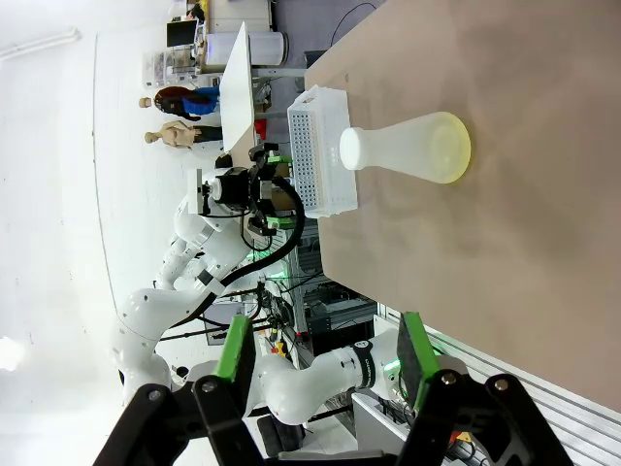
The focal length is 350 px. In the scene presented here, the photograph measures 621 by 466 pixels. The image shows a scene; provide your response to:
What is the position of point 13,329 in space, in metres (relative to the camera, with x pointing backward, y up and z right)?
(-2.963, -1.037, -3.470)

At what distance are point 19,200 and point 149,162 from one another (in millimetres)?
1630

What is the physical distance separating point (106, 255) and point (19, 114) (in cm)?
201.3

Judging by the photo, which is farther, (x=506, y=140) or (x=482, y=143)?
(x=482, y=143)

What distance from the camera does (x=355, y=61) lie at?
2.212 ft

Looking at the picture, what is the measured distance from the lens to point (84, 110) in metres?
3.200

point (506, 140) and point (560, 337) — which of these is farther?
point (506, 140)

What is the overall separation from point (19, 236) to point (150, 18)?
9.646ft

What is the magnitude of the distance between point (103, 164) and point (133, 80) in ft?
3.363

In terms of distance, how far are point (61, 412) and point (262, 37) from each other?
190.03 inches

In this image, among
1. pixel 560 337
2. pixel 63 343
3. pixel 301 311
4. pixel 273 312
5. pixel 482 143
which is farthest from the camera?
pixel 63 343

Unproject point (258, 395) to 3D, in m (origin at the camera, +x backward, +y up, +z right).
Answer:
(-0.770, -0.364, -0.124)

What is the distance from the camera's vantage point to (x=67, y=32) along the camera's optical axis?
289.4cm

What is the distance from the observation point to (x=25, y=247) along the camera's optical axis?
3.023 meters

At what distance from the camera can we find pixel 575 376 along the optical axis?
0.311 m

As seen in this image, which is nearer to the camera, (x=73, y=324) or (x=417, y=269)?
(x=417, y=269)

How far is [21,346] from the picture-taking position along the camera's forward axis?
9.871ft

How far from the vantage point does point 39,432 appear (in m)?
2.951

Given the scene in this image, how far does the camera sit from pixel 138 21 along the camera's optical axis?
328.2 centimetres

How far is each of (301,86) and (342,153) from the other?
75.84 inches

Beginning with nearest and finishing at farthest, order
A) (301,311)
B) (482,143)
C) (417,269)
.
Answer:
(482,143) < (417,269) < (301,311)

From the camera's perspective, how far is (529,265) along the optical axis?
14.80 inches

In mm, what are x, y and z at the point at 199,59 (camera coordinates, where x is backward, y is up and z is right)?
(-3322, 1933, -1202)
